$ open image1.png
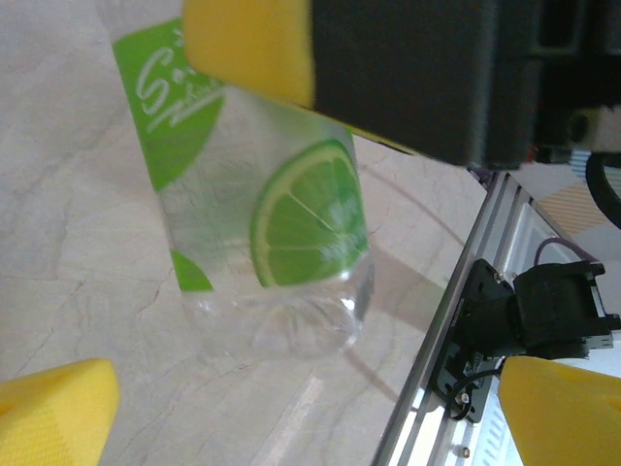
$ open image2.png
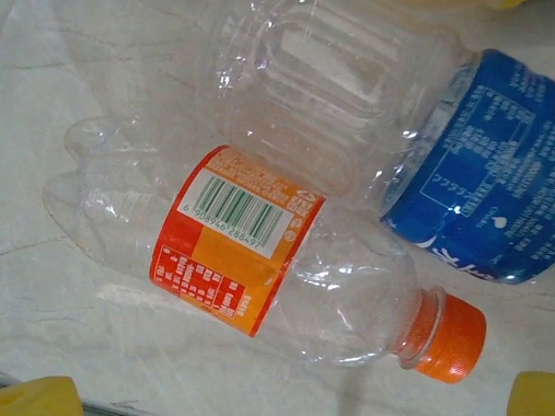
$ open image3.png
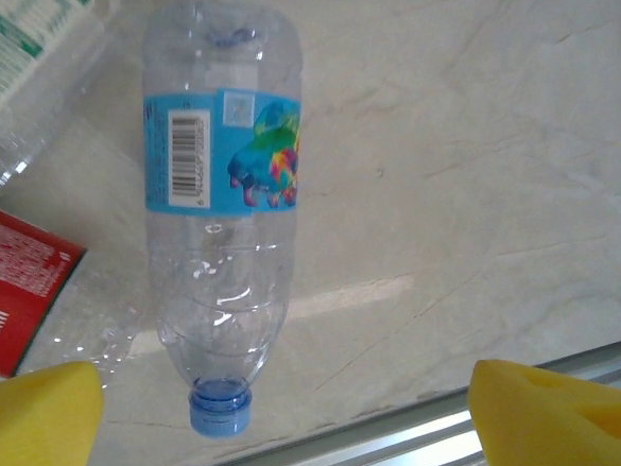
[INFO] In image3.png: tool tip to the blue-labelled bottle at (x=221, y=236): 8.6 cm
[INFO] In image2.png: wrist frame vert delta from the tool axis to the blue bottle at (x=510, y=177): 3.6 cm up
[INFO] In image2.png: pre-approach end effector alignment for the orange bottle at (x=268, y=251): 0.7 cm left, 1.0 cm up
